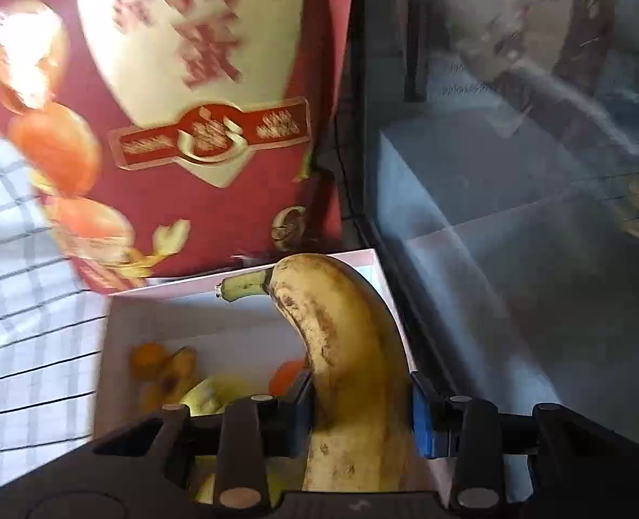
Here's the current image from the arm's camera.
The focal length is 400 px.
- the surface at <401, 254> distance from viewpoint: 28.4 cm.
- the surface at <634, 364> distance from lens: 13.3 cm.
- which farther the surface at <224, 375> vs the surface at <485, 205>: The surface at <224, 375>.
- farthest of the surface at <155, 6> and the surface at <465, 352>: The surface at <465, 352>.
